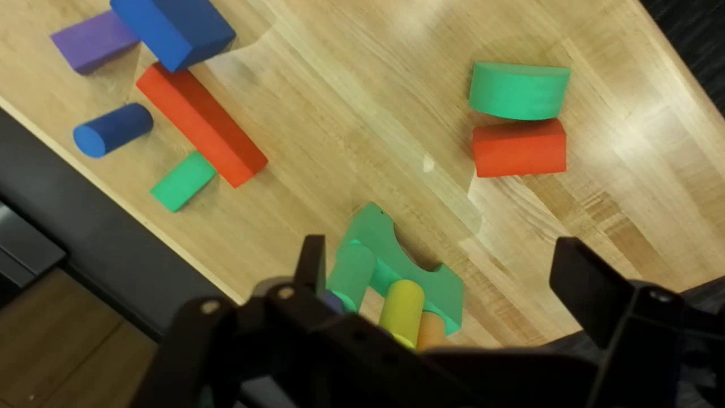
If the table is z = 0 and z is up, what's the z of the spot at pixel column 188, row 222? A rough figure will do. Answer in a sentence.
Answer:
Its height is 0 inches.
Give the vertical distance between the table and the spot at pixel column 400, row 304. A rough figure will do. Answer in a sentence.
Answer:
It's 4 inches up.
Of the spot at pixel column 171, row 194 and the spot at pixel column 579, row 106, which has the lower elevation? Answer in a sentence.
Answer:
The spot at pixel column 579, row 106 is lower.
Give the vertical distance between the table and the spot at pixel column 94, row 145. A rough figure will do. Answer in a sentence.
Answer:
Its height is 3 inches.
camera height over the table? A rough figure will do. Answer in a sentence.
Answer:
The camera is at 16 inches.
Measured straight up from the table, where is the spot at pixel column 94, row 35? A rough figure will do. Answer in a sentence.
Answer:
Its height is 1 inch.
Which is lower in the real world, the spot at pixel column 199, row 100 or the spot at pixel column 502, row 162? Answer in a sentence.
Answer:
The spot at pixel column 199, row 100 is lower.
